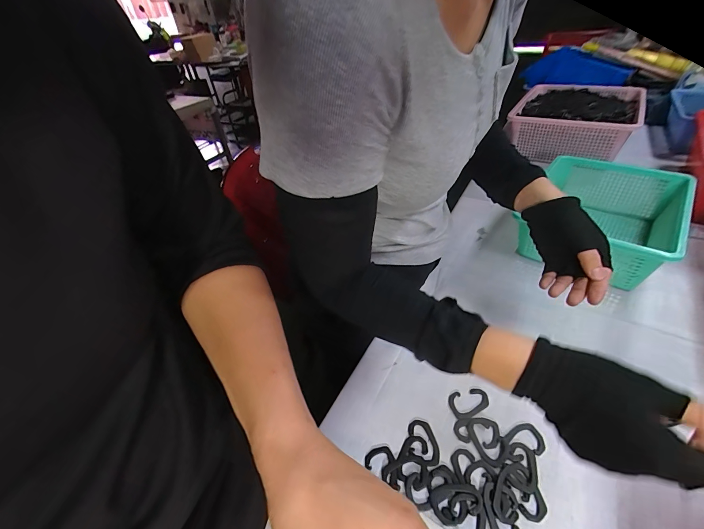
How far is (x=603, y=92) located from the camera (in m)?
1.135

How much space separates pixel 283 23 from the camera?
0.563 ft

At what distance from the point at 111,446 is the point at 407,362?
0.365m

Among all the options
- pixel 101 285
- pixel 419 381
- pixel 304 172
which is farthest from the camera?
pixel 419 381

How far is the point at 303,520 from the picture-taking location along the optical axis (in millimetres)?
141

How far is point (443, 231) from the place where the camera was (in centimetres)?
50.1

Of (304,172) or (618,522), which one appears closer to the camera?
(304,172)

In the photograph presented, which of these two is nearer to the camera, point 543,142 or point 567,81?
point 543,142

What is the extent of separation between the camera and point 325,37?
170 mm

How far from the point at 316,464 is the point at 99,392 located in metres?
0.133

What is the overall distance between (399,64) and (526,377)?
243mm

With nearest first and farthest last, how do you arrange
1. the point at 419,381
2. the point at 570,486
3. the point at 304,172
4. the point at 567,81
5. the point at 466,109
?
the point at 304,172 → the point at 466,109 → the point at 570,486 → the point at 419,381 → the point at 567,81

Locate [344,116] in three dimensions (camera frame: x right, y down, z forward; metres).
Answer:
(-0.004, -0.089, 0.196)

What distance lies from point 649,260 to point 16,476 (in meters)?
0.725

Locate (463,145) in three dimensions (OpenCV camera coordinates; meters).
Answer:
(0.113, -0.120, 0.327)

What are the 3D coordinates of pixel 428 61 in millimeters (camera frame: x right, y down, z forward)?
(55, -145, 233)

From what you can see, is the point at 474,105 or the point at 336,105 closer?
the point at 336,105

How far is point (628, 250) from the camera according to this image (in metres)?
0.507

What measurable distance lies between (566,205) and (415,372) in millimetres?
293

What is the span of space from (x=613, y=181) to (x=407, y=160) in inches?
28.05

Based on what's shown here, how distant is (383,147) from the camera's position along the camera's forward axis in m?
0.235

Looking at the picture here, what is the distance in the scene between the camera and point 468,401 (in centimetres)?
43.6

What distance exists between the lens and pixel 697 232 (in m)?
0.682
